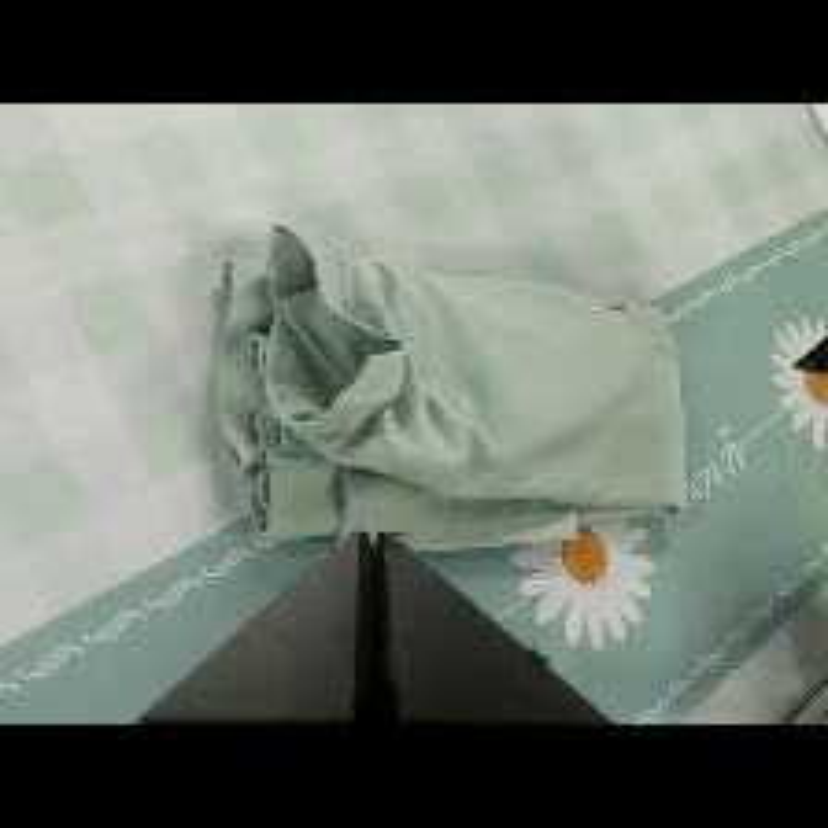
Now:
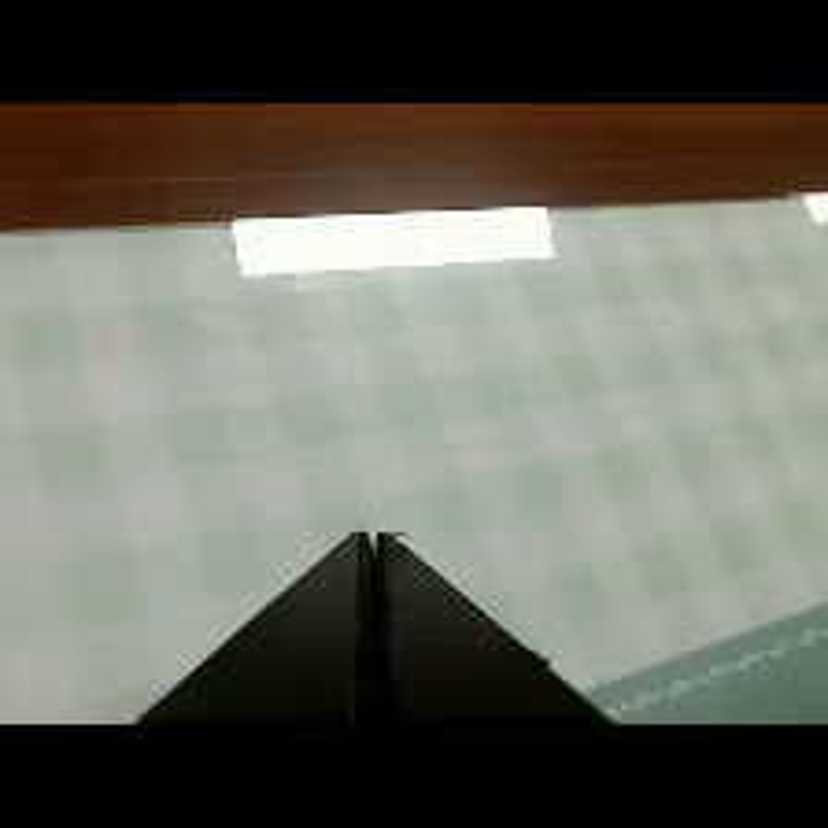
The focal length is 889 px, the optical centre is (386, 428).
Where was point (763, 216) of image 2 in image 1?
out of view
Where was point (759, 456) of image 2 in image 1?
[564, 171]
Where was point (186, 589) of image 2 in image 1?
out of view
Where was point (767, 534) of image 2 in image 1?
[574, 254]
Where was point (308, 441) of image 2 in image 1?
[43, 218]
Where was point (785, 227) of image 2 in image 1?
out of view
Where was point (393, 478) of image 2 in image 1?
[155, 249]
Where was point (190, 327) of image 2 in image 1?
out of view
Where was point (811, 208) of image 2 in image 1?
out of view
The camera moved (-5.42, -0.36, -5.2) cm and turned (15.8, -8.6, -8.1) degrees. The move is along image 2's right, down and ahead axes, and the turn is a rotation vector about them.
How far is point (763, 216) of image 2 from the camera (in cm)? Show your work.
In image 1: out of view, so can't triangulate
Estimated depth ≈ 87.9 cm
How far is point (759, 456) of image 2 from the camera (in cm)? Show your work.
In image 1: (564, 171)
Lens distortion: small
Corrected for the turn = (564, 171) rotated by (-15.8, 8.6, 8.1) degrees = (717, 454)
Shift in x = 717 - 759 = -42 px
Pixels from centre = 717 - 386 = 331 px
Depth = (focal length · move right - pixels from centre · move ahead) / shift = (889 · (-5.42) - 331 · (-5.2)) / (-42) = (-4818.38 - (-1721.2)) / (-42) = -3097.18 / (-42) = 73.7 cm
